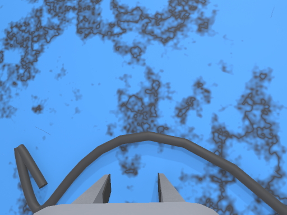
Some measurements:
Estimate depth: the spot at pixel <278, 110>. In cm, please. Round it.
About 14cm.
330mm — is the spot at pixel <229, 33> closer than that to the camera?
Yes.
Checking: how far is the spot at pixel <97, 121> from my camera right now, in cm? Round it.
About 16cm.
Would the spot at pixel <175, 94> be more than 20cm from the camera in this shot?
No.
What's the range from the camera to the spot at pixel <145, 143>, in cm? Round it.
About 15cm.
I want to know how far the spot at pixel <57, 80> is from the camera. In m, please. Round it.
About 0.17m.
